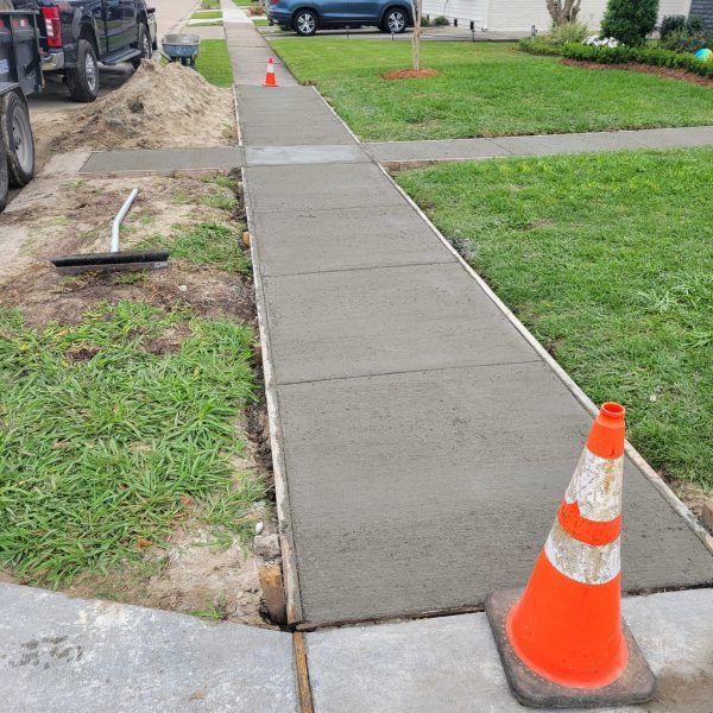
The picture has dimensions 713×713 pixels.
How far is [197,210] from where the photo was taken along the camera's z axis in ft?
23.0

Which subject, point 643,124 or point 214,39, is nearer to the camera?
point 643,124

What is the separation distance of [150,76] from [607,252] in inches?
315

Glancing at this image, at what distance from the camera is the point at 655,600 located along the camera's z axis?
103 inches

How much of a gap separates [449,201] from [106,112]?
563 cm

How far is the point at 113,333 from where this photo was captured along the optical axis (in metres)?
4.55

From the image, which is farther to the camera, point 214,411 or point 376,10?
point 376,10

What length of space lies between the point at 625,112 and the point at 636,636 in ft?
33.8

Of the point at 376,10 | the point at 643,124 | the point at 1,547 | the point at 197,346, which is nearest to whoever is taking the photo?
the point at 1,547

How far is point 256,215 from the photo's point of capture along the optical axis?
6.71 metres

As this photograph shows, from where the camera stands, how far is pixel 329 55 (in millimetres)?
18969

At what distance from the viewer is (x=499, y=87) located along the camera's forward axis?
13.4 meters

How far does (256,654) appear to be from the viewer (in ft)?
7.88

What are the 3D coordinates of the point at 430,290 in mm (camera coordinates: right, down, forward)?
(501, -445, 5102)

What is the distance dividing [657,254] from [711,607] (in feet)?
12.0

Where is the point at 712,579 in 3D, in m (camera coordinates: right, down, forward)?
(1.27, 0.80, 2.70)

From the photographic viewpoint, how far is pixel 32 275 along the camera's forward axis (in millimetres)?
5566

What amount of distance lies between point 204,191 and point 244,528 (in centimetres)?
526

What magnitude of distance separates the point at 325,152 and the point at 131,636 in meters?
7.45

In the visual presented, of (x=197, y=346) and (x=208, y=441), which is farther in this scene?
(x=197, y=346)

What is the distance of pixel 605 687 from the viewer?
2.26 meters

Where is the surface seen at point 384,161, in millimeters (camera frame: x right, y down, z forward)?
(318, -2227, 8617)

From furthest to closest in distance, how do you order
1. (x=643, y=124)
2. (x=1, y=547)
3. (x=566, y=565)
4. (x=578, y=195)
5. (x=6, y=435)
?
(x=643, y=124) > (x=578, y=195) > (x=6, y=435) > (x=1, y=547) > (x=566, y=565)
